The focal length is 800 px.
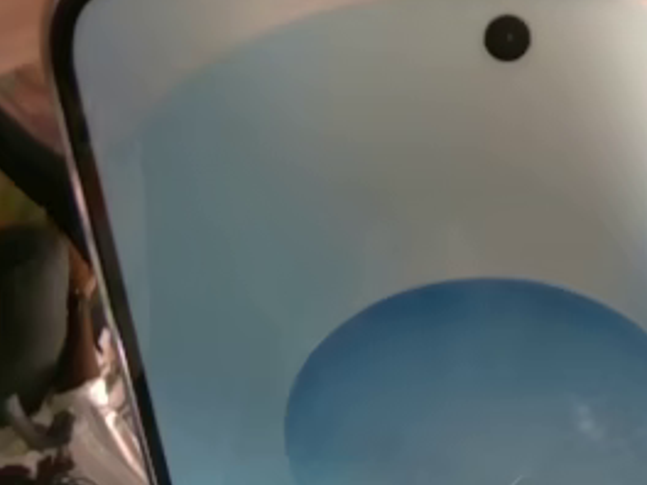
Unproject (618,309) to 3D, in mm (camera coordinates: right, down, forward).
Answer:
(27, 6, 69)

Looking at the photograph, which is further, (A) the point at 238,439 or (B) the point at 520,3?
(A) the point at 238,439

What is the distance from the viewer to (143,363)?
0.08 m

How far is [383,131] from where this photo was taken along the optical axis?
67mm

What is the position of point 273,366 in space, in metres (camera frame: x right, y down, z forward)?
(-0.005, 0.012, 0.078)

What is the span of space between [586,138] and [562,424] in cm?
2.9

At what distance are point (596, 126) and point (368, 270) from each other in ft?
0.08

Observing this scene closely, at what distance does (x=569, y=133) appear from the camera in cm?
6.3

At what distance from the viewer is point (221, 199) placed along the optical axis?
7.2 centimetres

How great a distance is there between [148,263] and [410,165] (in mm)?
26

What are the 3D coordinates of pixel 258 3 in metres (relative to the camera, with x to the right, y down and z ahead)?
(-0.005, -0.019, 0.064)

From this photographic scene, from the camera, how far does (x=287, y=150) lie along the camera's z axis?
0.07m

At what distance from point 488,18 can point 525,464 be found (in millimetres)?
44

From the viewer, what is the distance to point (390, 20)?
6.3 cm

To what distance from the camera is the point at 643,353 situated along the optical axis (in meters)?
0.07

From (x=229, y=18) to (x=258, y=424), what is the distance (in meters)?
0.04

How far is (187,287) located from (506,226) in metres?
0.03

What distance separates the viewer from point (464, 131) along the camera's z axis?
0.213 feet

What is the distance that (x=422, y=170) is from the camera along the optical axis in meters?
0.07

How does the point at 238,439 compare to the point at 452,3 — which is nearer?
the point at 452,3

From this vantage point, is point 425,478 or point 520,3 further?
point 425,478
